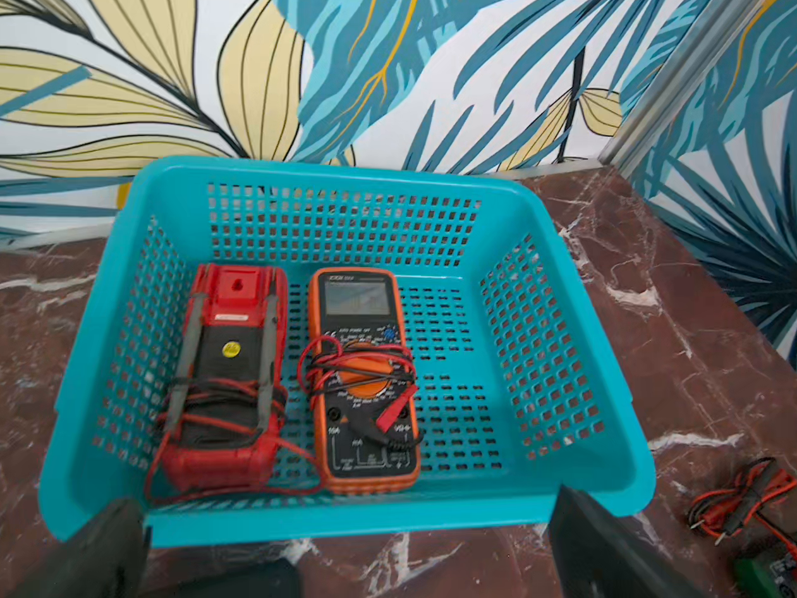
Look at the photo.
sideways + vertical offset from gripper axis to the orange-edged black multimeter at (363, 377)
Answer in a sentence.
The gripper should go 1.1 cm to the right and 13.0 cm down.
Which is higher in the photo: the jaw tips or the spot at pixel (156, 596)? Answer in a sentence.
The jaw tips are higher in the photo.
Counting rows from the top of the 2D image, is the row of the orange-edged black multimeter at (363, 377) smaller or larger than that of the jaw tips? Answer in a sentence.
The row number is smaller for the orange-edged black multimeter at (363, 377).
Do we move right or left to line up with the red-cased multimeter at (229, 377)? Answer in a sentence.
To bring the tool in line with the red-cased multimeter at (229, 377), nudge it left.
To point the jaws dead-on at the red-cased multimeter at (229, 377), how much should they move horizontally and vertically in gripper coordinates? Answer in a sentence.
The gripper should go 8.6 cm to the left and 11.4 cm down.
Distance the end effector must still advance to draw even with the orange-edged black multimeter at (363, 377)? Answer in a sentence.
The axial distance from the jaws to the orange-edged black multimeter at (363, 377) is 19.5 cm.
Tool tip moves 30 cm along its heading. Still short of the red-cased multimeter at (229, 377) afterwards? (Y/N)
N
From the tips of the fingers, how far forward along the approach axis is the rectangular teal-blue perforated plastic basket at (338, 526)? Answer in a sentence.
Along where the gripper points, the separation between its tips and the rectangular teal-blue perforated plastic basket at (338, 526) is 7.8 cm.
